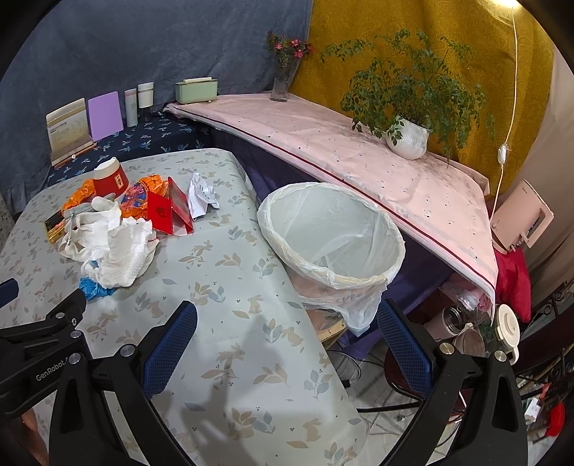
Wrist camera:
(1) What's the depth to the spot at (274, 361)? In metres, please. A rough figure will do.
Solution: 0.20 m
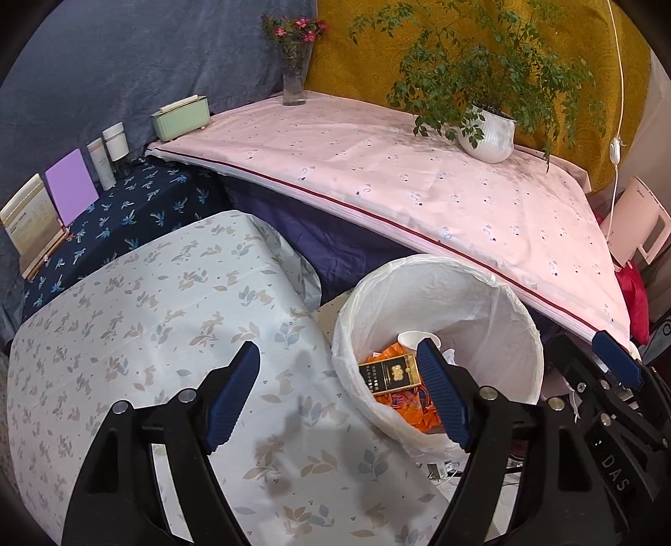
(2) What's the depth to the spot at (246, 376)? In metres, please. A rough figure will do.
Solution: 0.10 m
